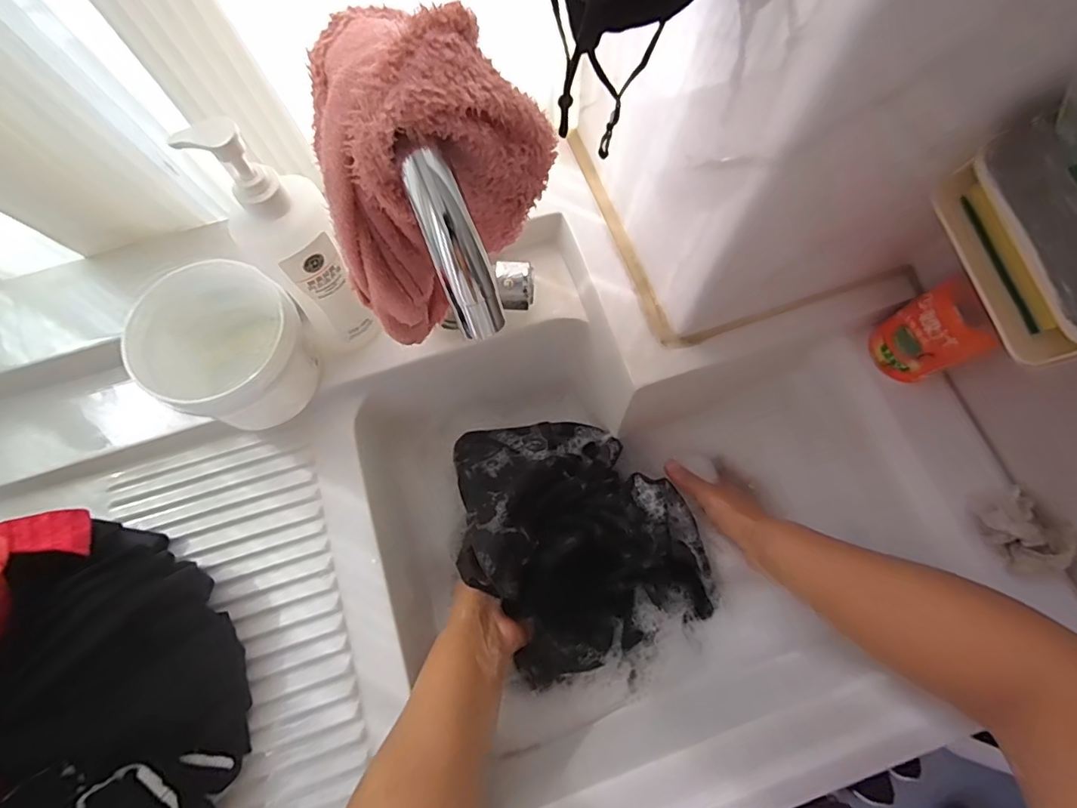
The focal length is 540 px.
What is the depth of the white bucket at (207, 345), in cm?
45.5
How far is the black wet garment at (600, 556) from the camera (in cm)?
50.3
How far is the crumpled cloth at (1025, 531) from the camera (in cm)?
42.6
